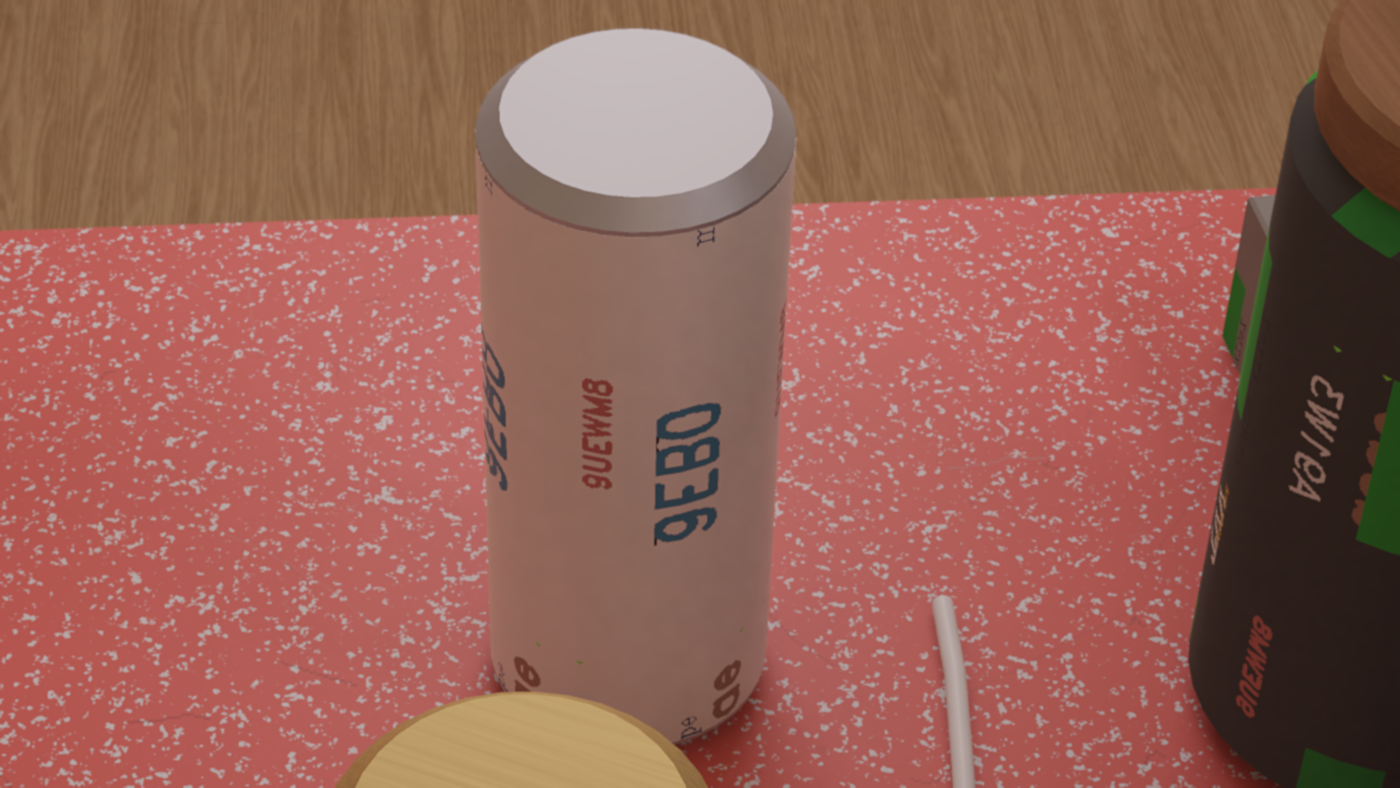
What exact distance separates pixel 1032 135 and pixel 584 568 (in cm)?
173.6

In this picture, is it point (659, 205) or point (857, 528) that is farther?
point (857, 528)

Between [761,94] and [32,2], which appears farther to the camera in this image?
[32,2]

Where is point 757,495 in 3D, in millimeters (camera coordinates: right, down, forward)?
(10, 18, 555)

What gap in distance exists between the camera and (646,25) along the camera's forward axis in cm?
234.0

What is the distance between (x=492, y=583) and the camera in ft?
1.900

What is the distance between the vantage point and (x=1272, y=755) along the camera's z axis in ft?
1.887

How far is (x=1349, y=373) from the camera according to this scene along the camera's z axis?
1.680ft

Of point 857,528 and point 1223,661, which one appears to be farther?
point 857,528

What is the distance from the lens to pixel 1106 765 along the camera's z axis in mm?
589

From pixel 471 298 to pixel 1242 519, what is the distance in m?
0.198

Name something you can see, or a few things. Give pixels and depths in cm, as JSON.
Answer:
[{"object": "can", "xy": [633, 371], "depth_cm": 51.7}]

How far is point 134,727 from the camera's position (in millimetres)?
589

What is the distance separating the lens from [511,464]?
0.546 meters

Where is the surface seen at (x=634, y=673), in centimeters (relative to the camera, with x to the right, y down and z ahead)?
(-1.2, 5.1, 56.8)

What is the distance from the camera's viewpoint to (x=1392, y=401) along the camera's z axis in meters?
0.509

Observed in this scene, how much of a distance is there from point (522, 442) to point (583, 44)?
0.069m

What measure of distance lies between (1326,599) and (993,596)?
92 mm
